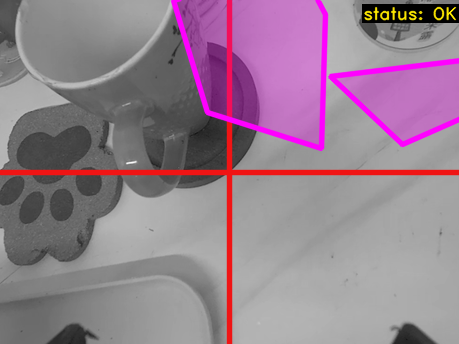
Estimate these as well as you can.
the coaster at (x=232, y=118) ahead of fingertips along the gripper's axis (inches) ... 6.1
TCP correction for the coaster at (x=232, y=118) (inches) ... left by 0.0, then up by 0.5
